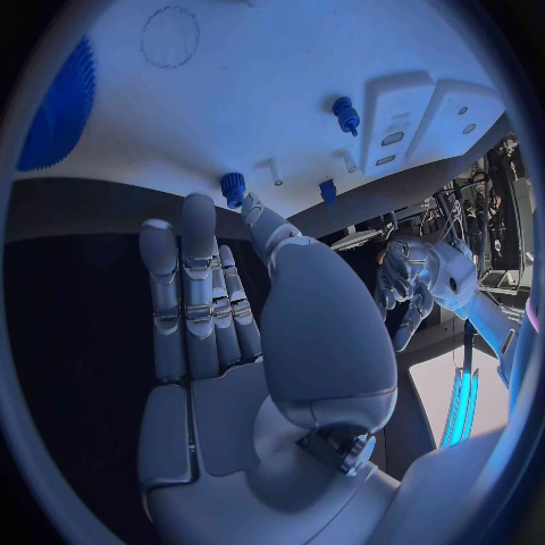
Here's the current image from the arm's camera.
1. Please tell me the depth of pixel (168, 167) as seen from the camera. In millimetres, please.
83 millimetres
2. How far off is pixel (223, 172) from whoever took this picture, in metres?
0.110 metres
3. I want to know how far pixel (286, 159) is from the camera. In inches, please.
4.6 inches
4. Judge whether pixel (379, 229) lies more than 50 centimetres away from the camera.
Yes
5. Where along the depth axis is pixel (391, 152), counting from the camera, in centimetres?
10.7 centimetres
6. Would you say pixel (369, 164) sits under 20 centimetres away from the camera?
Yes
